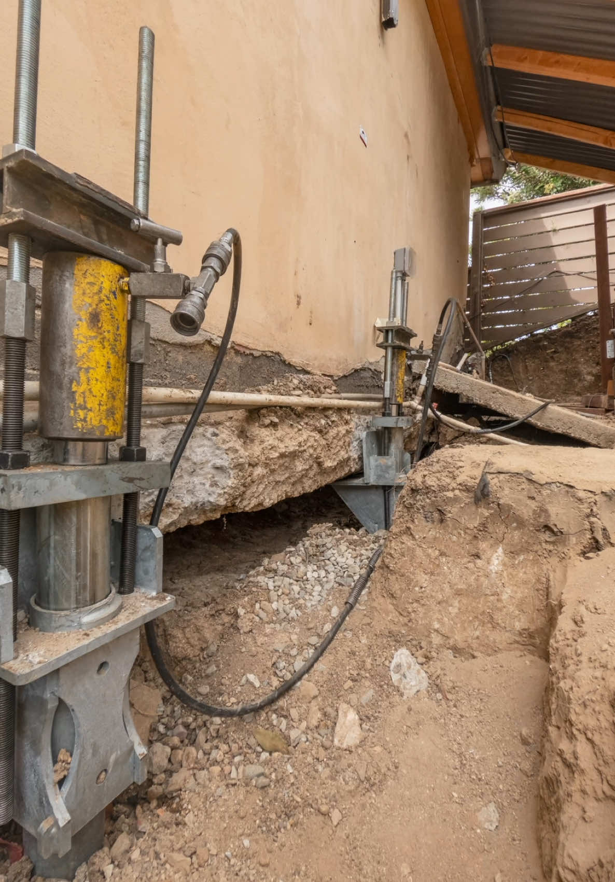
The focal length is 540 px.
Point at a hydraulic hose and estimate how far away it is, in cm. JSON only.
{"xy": [155, 519], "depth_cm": 73.2}
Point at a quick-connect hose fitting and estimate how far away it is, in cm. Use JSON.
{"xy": [203, 287], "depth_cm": 60.6}
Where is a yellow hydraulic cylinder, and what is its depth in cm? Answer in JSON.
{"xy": [83, 348], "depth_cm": 57.3}
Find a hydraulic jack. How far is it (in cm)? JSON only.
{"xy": [391, 422], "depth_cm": 150.0}
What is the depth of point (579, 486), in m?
0.828
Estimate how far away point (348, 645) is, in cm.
88.2
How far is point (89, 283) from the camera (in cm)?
57.6
